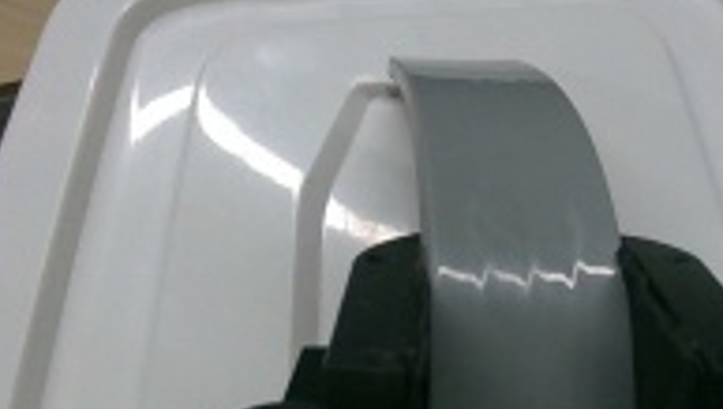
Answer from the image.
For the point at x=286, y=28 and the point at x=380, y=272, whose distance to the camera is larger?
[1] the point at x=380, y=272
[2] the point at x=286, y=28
2

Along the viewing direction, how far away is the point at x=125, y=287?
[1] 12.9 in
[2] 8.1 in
2

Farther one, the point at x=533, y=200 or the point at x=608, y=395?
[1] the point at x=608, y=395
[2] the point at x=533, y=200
2

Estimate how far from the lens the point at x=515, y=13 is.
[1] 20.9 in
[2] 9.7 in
2

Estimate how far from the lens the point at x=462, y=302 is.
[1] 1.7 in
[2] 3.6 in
2

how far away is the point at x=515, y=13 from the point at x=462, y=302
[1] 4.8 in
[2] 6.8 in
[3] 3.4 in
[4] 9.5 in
2

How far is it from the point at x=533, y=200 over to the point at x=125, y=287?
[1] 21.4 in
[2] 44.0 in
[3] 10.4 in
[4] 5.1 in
4

